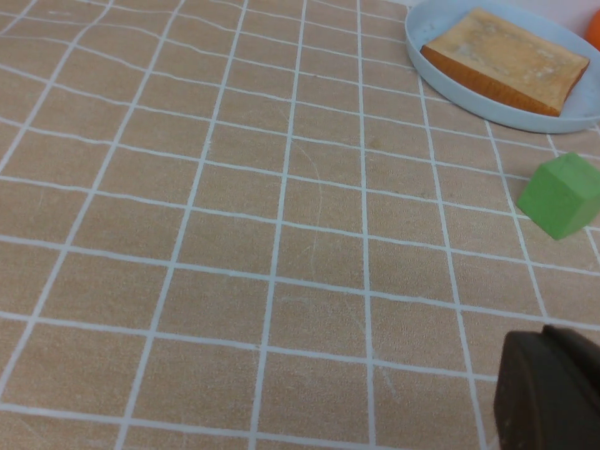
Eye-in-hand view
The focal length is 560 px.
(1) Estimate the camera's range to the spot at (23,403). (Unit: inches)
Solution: 7.8 inches
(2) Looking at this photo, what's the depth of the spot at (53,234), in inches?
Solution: 10.1 inches
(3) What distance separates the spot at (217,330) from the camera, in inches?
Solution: 9.3 inches
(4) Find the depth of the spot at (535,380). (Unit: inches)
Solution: 3.7 inches
